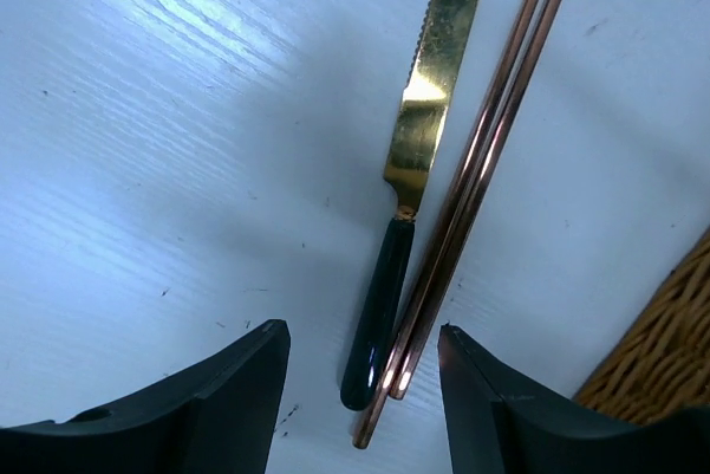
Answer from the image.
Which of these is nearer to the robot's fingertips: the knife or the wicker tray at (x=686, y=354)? knife
